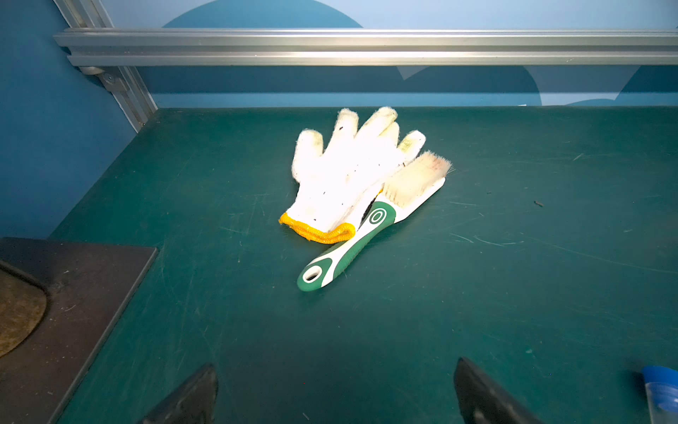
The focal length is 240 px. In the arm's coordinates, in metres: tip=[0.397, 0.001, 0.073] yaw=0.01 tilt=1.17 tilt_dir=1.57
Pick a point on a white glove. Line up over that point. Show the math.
White glove: pixel (340, 177)
Spot straight below the gripper: (334, 384)
Offset right in the image ≈ 0.004 m
Offset up in the image ≈ 0.148 m
Image right, in the arm's axes = (cos(yaw), sin(yaw)) = (cos(0.01), sin(0.01)) = (1.000, 0.010)
Image up, in the arm's axes = (-sin(yaw), cos(yaw)) = (-0.010, 1.000)
Move = offset right * image right + offset up * image up = 0.004 * (1.000, 0.010) + 0.148 * (-0.010, 1.000) = (0.003, 0.148) m
Target = tip + move = (0.397, 0.001) + (0.003, 0.148) = (0.400, 0.149) m
Length of the move = sqrt(0.003^2 + 0.148^2) = 0.148 m
Lined up already (within 0.02 m)? 0.148 >= 0.02, so no
